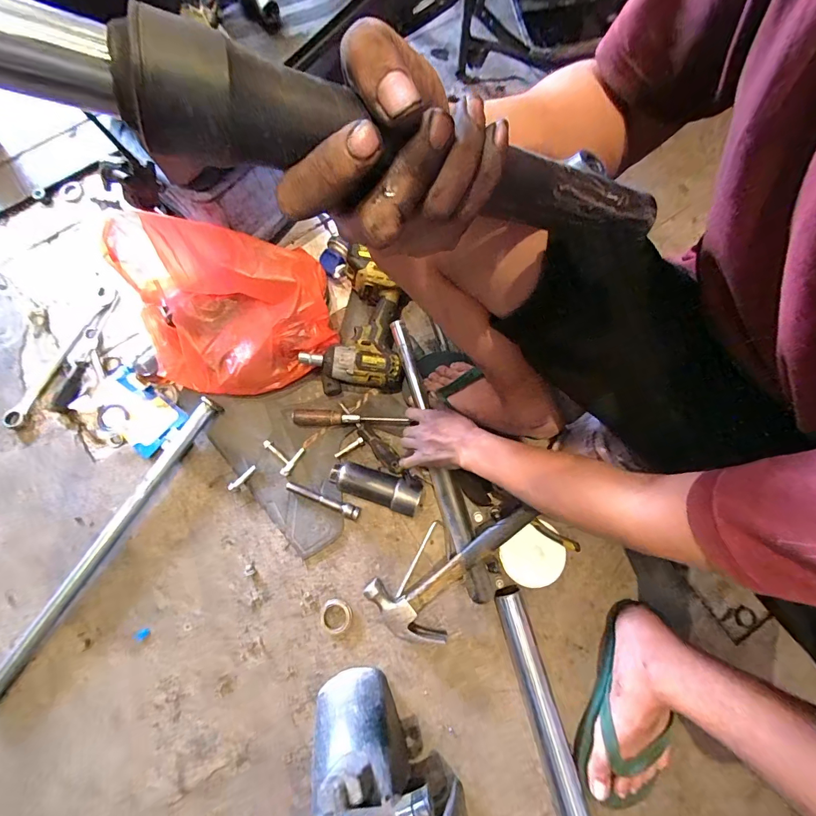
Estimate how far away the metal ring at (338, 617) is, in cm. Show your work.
Edge pixels: (336, 598), (336, 636)
Actual size across the line of sight ≈ 5.9 cm
Apparent size = 636 − 598 = 38 px
Focal length ≈ 390 px
Depth = focal length × actual size / apparent size = 390 × 5.9 / 38 = 60.6 cm
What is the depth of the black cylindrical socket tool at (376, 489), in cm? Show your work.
Edge pixels: (329, 475), (421, 501)
Actual size across the line of sight ≈ 15.2 cm
Apparent size = √((421 − 329)² + (501 − 475)²) = 96 px
Depth = focal length × actual size / apparent size = 390 × 15.2 / 96 = 61.8 cm
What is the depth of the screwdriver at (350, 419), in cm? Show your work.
Edge pixels: (291, 417), (408, 421)
Actual size across the line of sight ≈ 19.9 cm
Apparent size = √((408 − 291)² + (421 − 417)²) = 117 px
Depth = focal length × actual size / apparent size = 390 × 19.9 / 117 = 66.3 cm
